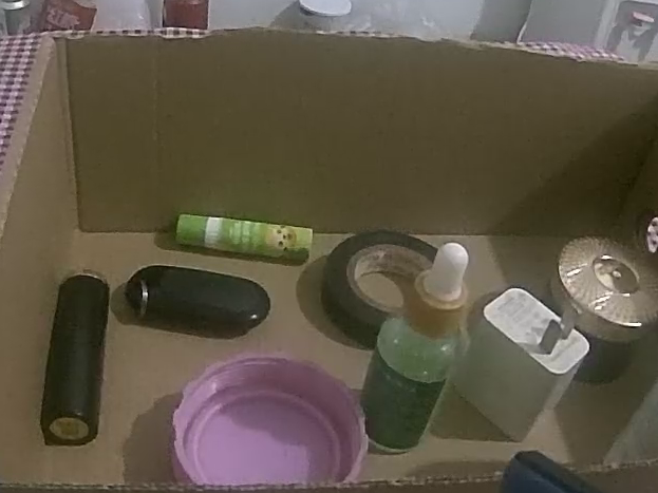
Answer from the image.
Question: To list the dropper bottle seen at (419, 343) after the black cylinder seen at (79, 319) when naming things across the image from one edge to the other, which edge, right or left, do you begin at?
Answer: left

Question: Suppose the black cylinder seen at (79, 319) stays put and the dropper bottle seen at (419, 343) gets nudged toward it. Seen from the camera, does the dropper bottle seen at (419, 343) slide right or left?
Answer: left

